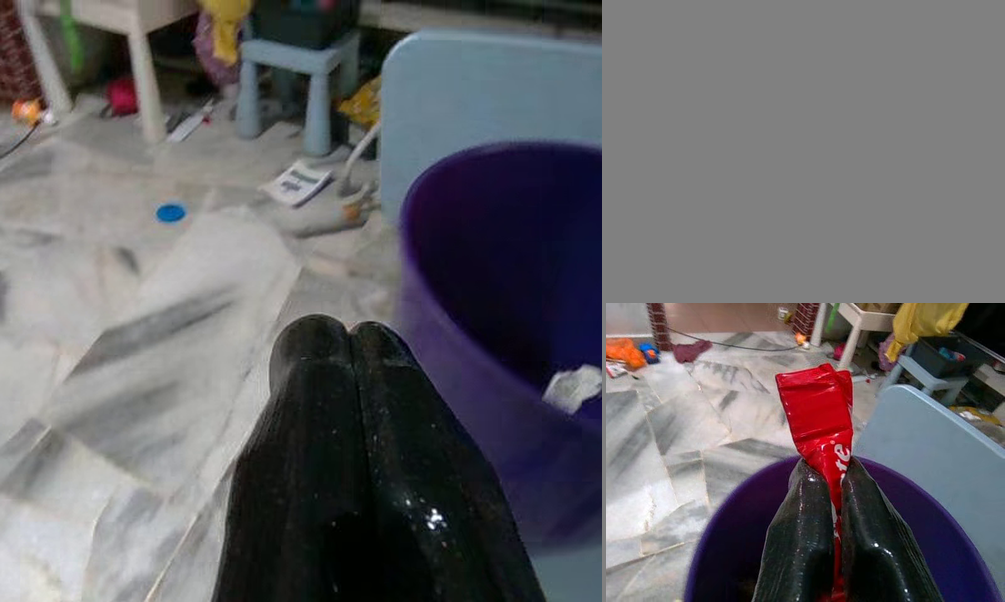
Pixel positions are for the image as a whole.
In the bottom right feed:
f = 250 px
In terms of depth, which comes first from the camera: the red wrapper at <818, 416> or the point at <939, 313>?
the red wrapper at <818, 416>
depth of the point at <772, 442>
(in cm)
111.1 cm
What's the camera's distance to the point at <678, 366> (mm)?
1314 mm
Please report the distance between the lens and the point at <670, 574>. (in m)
0.720 m
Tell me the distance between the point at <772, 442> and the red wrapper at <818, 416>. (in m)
1.031 m
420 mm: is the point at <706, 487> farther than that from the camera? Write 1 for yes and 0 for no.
1
